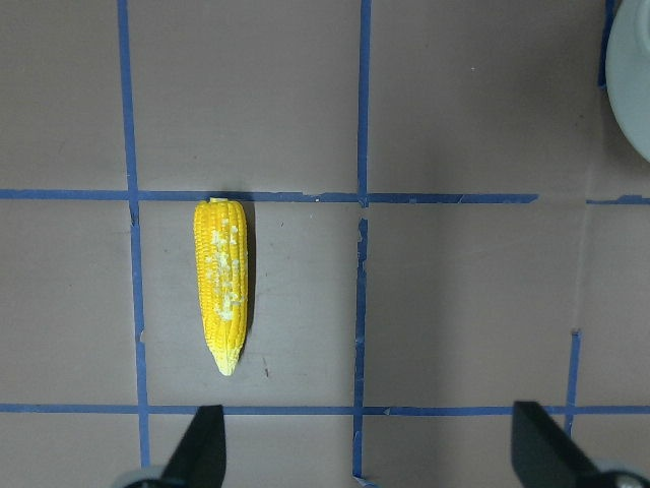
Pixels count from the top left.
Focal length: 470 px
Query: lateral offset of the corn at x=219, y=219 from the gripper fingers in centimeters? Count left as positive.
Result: 11.7
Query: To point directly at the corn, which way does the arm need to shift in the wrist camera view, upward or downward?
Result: up
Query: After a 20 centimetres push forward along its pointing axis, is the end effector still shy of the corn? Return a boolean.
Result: True
